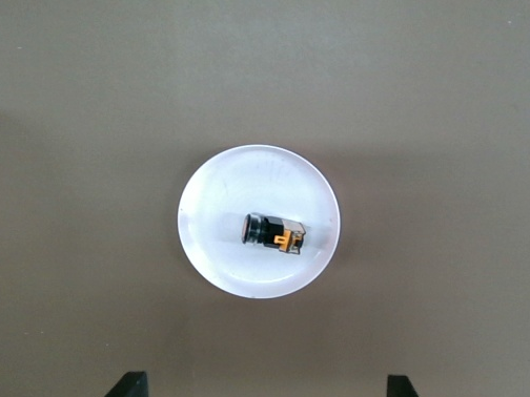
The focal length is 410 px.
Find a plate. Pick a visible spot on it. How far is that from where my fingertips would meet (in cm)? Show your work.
Where the fingertips would meet: pixel (271, 385), depth ≈ 16.4 cm
Plate: pixel (266, 180), depth ≈ 46.5 cm
Ahead = object depth − fingertip depth = 46.5 − 16.4 = 30.1 cm
Right of the fingertips ≈ -2.5 cm
Down from the fingertips ≈ -12.5 cm
Straight-line distance = √(ahead² + right² + down²) = √(30.1² + (-2.5)² + (-12.5)²) = 32.7 cm
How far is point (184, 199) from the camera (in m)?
0.455
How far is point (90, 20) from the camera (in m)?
0.410
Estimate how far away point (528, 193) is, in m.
0.481
